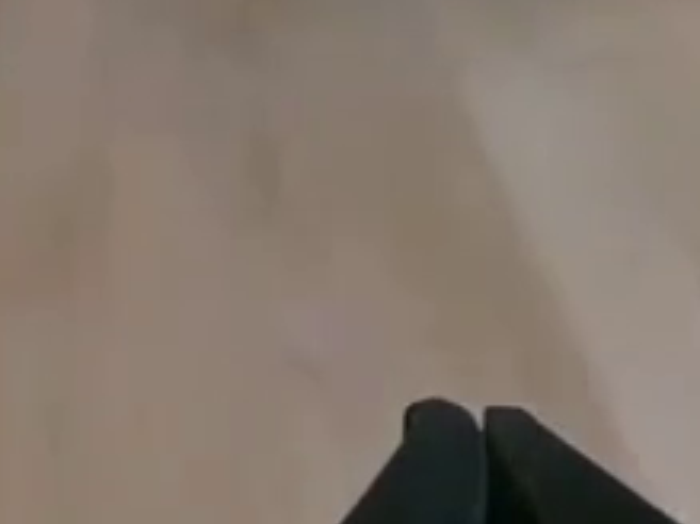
Compared to the surface at <183, 500>, how much farther from the lens is the surface at <484, 119> (millimetres)?
Answer:
Roughly 93mm
Checking: how far is the surface at <87, 285> from the surface at <484, 119> (millimetres)?
Answer:
Roughly 158mm
How far back from the lens is the surface at <282, 75> (millimetres)?
Answer:
Roughly 426mm
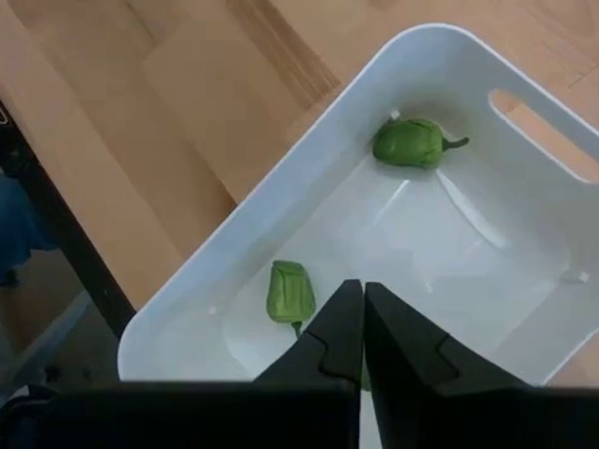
Compared to the surface at <406, 67>, how much farther from the lens is the surface at <488, 283> (millimetres)?
Answer:
Roughly 42mm
Checking: how far is the surface at <386, 236> from the surface at <488, 283> (millimetres)?
Answer:
Roughly 61mm
How far back from the lens is the surface at <307, 69> (millimetres)?
Answer:
Roughly 248mm
